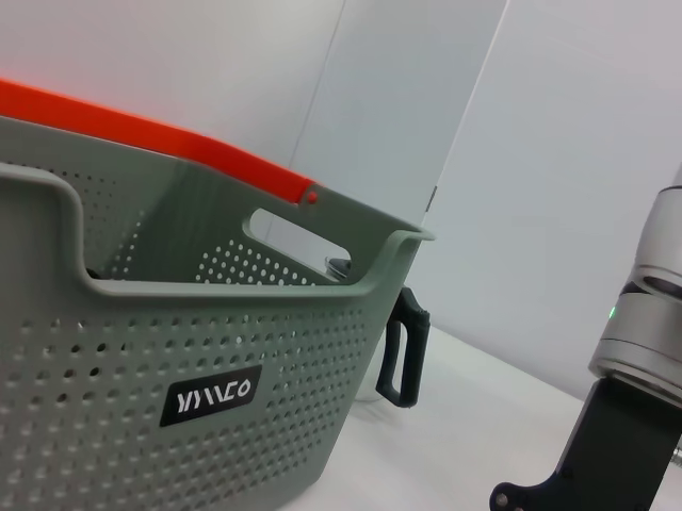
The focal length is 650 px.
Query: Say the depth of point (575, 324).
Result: 927mm
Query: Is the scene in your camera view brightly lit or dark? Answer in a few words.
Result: Brightly lit.
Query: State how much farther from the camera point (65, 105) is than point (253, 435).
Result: 116mm
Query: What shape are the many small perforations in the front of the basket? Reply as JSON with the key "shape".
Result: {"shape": "round"}
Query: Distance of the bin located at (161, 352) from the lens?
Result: 268mm
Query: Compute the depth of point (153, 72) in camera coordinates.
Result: 519mm
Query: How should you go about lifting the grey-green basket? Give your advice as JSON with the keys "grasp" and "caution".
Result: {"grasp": "Hold it by the red handle, once it is raised, or by the sturdy rim", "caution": "Lift slowly and keep it level so that anything inside doesn't tip out"}
